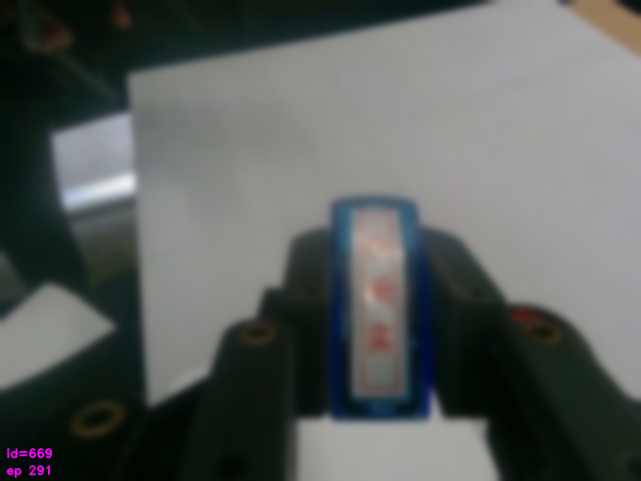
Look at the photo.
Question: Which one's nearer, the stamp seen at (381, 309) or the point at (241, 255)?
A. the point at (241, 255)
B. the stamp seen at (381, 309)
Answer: B

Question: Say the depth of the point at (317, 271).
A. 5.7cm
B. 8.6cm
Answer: B

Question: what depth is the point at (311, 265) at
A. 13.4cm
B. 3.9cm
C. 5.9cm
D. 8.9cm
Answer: D

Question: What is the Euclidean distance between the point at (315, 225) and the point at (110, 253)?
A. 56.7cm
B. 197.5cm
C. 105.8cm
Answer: C

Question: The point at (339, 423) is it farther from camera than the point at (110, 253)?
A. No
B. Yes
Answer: A

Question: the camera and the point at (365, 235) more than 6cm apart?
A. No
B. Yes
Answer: B

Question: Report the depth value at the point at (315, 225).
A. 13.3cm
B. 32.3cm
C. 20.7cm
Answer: B

